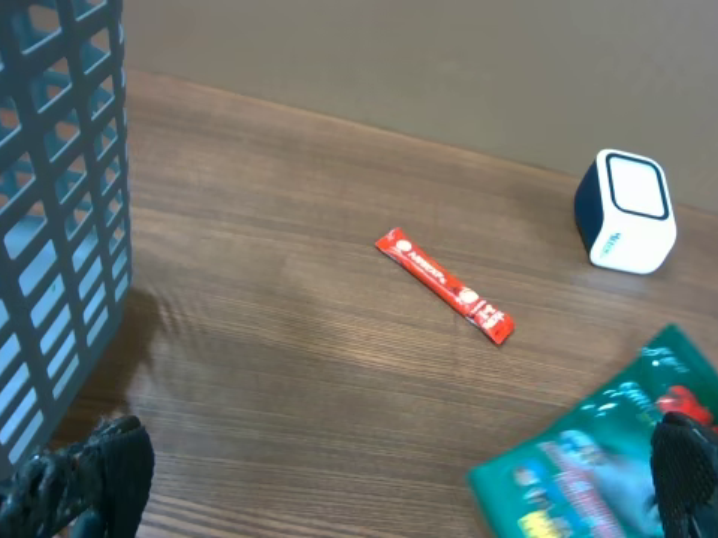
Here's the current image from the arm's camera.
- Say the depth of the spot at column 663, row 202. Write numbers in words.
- fifty-one centimetres
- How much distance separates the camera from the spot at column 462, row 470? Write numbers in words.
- thirty-four centimetres
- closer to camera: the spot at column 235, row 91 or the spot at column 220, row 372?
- the spot at column 220, row 372
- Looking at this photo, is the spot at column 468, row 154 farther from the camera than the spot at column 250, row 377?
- yep
